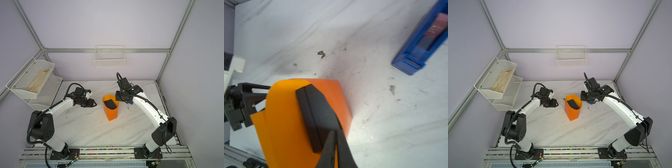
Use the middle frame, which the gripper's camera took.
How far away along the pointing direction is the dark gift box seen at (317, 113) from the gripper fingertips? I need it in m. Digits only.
0.091

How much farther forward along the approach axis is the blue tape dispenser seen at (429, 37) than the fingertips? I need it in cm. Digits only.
15.4

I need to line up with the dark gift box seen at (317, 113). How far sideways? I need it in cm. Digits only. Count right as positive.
-3.6

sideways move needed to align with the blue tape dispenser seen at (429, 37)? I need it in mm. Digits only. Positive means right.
203

